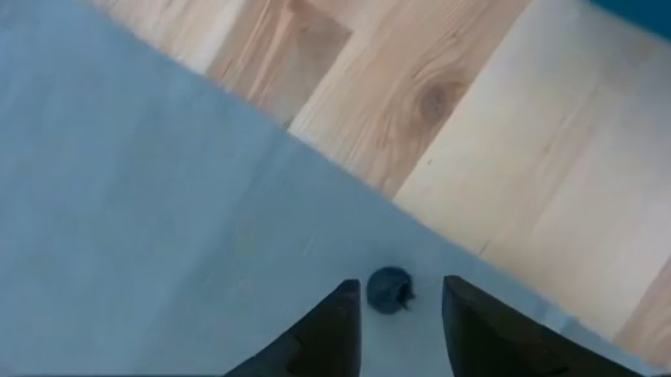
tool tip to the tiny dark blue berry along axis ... 1.0 inches
